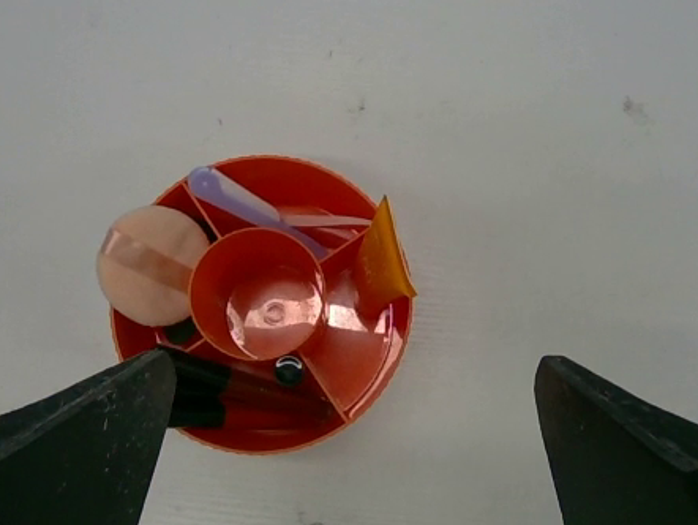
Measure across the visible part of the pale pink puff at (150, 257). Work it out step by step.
Real size ~ 5.6 cm
Edge pixels: (132, 320), (165, 208)
Apparent size = sqrt((165 - 132)**2 + (320 - 208)**2) = 117 px
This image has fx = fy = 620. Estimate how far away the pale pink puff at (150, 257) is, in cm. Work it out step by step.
Depth = focal length * real size / apparent size = 620 * 5.6 / 117 = 29.7 cm
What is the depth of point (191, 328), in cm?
31.1
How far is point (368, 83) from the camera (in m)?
0.422
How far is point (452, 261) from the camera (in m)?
0.407
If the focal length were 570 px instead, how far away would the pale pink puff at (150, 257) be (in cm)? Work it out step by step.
Depth = focal length * real size / apparent size = 570 * 5.6 / 117 = 27.3 cm
